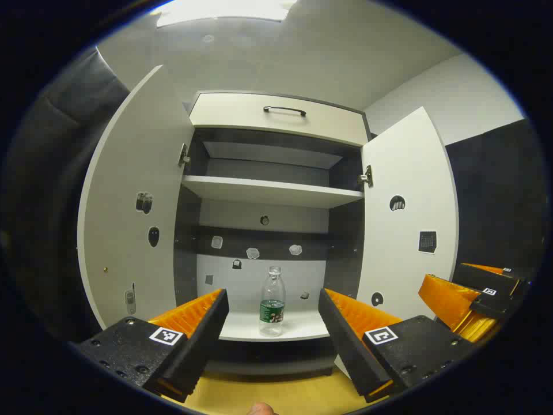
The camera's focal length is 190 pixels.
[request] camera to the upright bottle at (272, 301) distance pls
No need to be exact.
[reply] around 371mm
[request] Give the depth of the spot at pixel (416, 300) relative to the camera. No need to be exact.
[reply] around 205mm
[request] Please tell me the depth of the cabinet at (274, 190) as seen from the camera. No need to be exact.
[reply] around 465mm
